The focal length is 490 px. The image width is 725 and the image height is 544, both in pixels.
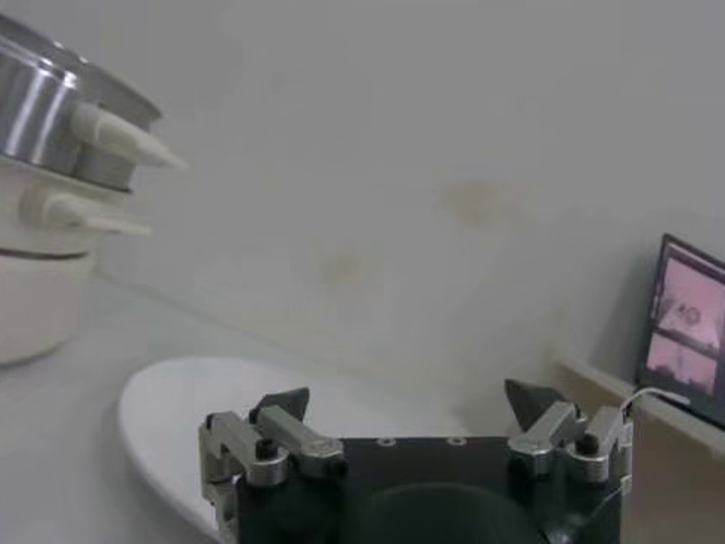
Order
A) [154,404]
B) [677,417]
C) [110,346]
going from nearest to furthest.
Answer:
[154,404] < [110,346] < [677,417]

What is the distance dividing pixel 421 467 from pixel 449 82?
2.215 feet

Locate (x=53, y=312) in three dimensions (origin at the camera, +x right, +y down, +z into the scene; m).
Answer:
(-0.234, 0.031, 0.378)

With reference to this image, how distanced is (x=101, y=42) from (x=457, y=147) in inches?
20.53

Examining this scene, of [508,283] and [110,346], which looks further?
[508,283]

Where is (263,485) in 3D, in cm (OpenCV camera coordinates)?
(-2.9, 6.3, 14.5)

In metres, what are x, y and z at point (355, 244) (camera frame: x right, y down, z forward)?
(-0.010, -0.041, 0.736)

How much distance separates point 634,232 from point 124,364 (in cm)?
76.5

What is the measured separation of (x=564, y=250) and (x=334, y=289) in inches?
14.92

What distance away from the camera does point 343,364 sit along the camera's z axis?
0.754 meters

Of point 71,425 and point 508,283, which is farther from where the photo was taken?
point 508,283

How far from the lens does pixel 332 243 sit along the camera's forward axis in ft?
2.403

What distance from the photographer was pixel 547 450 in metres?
0.150

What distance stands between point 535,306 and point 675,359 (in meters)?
0.227

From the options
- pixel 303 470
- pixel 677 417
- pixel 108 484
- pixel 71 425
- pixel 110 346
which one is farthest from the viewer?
pixel 677 417

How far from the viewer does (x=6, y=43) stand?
0.927ft

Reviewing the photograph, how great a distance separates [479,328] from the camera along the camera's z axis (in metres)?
0.777

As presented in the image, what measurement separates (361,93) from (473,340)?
418 mm

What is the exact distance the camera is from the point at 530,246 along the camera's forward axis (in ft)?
2.525

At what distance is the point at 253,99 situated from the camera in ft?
2.343

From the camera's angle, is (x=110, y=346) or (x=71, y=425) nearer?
(x=71, y=425)

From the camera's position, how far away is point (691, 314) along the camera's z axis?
0.751 metres

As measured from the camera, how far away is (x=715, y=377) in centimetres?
73.9
